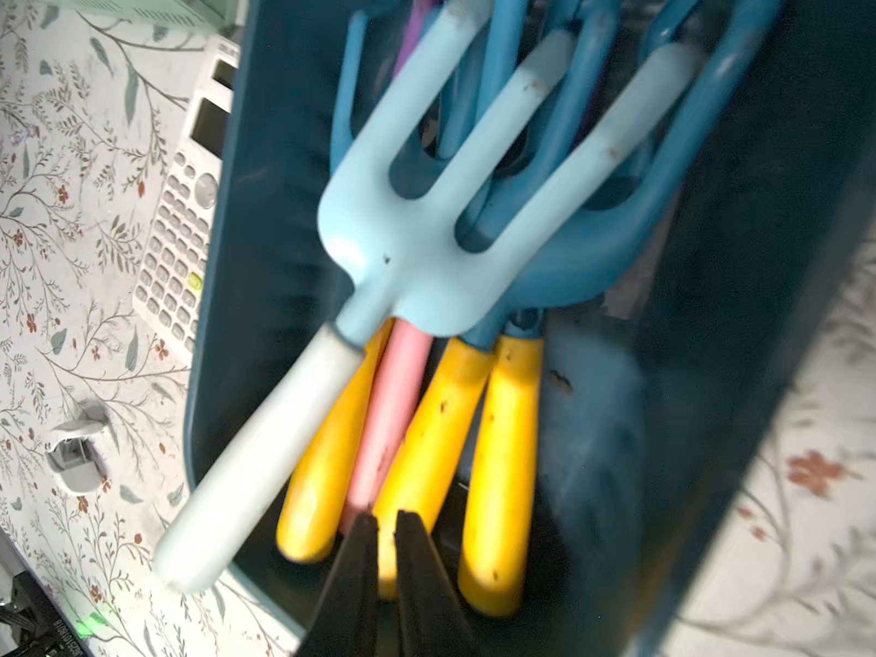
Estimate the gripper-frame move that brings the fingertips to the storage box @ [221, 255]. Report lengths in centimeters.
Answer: left: 6.6 cm / up: 4.6 cm / forward: 7.4 cm
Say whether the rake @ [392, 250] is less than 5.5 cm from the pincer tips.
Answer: no
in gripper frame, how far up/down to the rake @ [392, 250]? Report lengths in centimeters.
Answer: up: 5.7 cm
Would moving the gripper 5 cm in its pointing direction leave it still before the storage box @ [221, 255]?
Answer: yes
